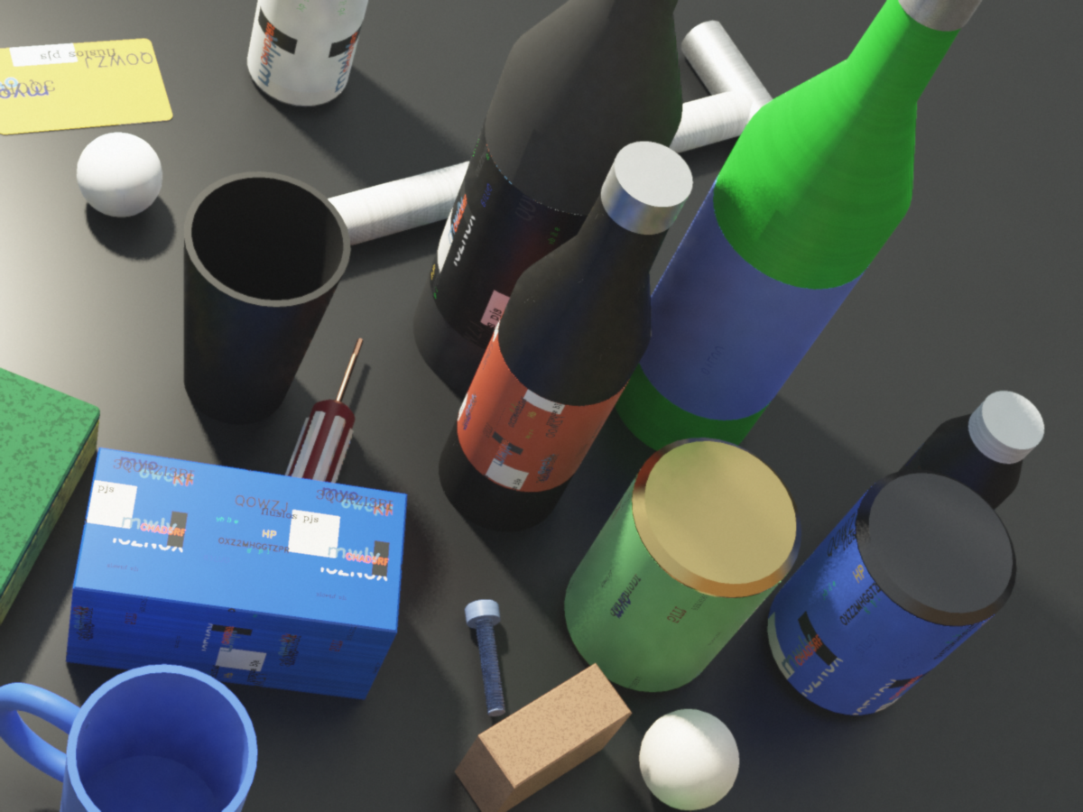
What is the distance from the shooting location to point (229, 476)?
2.322 feet

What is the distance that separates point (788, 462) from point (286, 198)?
291 mm

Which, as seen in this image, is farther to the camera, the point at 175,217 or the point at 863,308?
the point at 863,308

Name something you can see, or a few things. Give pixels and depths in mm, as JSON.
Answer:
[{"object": "bottle", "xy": [563, 350], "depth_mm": 693}, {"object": "box", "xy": [236, 575], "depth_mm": 686}]

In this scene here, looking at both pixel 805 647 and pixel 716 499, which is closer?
pixel 716 499

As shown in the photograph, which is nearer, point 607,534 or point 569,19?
point 569,19

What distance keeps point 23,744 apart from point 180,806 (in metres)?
0.069

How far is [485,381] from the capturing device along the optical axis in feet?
2.442

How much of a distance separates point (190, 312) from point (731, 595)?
25.6 cm

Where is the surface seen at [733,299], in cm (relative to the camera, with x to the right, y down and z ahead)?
(8.3, -4.6, 75.7)

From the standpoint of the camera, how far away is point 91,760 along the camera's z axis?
0.681 metres

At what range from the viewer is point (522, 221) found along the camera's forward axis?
0.737 metres

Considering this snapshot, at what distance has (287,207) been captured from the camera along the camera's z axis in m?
0.753

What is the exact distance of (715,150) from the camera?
0.975 metres

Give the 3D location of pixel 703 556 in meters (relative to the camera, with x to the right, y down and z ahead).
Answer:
(0.065, 0.061, 0.704)

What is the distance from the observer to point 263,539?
697 millimetres

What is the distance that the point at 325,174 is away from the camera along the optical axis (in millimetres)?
893

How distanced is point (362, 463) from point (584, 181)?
18.6 cm
